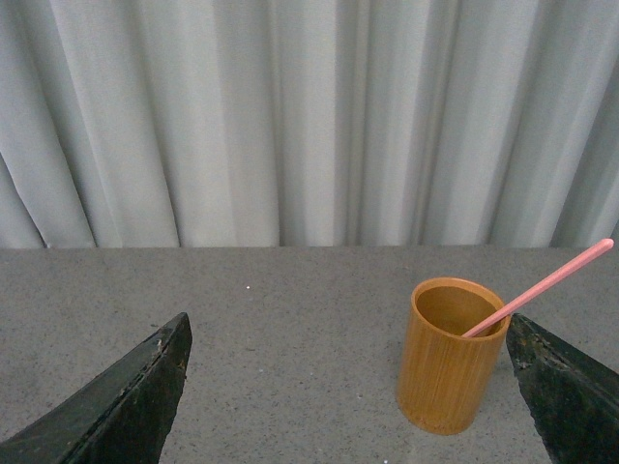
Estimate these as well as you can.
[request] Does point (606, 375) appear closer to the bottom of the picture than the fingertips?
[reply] Yep.
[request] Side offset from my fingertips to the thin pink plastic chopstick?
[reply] Looks like 0.167 m right.
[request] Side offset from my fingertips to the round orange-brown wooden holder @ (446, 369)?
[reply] Looks like 0.108 m right.
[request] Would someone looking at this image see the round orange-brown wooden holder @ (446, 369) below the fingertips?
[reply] Yep.
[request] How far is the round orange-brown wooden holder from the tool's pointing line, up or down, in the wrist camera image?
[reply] A correction of 0.192 m down.
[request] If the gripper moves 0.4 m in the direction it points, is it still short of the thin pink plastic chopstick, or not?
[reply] Nope.
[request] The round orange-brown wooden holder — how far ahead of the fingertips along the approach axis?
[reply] About 0.150 m along the axis.
